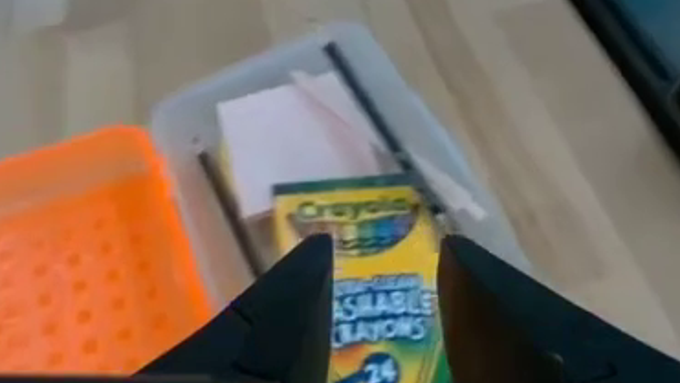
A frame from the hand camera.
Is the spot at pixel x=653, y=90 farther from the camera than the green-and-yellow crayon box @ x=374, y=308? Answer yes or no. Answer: yes
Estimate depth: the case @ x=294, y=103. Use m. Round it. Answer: around 0.33 m
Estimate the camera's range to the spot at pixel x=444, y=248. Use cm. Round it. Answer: around 10 cm
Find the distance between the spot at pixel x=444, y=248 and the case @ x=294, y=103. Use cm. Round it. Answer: around 24 cm
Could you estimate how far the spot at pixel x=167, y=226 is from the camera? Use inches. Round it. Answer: around 13 in
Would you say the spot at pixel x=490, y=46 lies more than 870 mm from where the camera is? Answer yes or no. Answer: no
